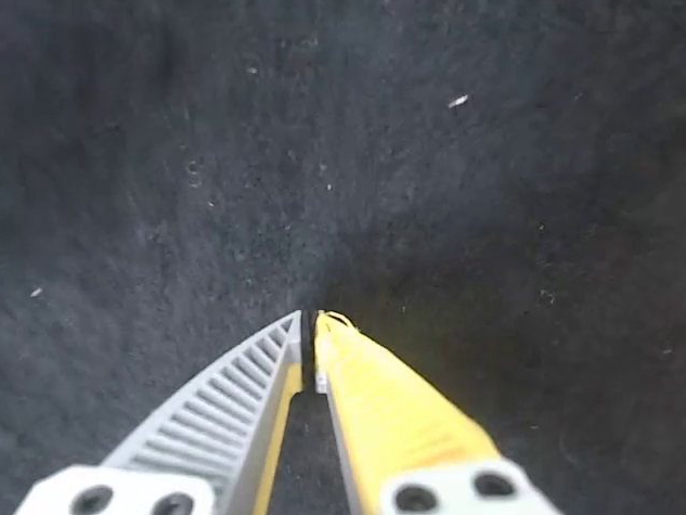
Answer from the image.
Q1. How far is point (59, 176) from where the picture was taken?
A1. 11.4 centimeters

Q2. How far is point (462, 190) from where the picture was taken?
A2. 11.6 centimeters

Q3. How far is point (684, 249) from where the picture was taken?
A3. 12.0 centimeters

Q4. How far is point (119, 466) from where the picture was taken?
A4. 8.0 centimeters

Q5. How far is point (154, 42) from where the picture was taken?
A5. 10.7 centimeters

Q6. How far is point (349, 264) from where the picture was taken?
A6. 12.0 centimeters

